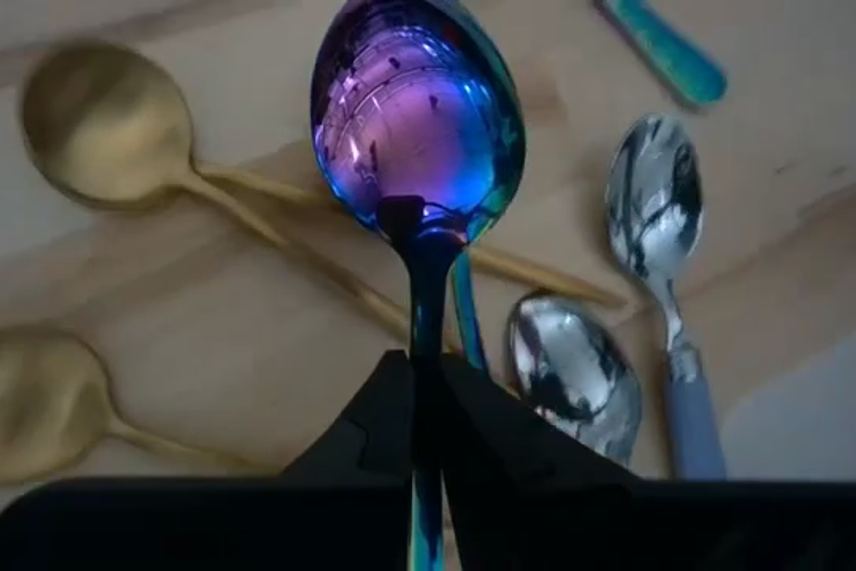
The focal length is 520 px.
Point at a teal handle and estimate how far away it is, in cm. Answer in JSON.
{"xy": [680, 62], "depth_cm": 18.1}
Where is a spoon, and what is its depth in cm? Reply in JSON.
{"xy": [655, 197], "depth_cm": 16.0}
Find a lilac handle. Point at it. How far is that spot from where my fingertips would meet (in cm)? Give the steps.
Where the fingertips would meet: pixel (429, 379), depth ≈ 11.0 cm
Lilac handle: pixel (698, 451), depth ≈ 16.2 cm
Forward = object depth - fingertip depth = 16.2 - 11.0 = 5.2 cm
Right of the fingertips ≈ 9.1 cm
Down from the fingertips ≈ 3.2 cm
Straight-line distance = sqrt(forward^2 + right^2 + down^2) = sqrt(5.2^2 + 9.1^2 + 3.2^2) = 11.0 cm
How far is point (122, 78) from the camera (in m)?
0.13
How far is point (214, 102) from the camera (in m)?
0.15
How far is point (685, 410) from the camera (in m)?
0.16
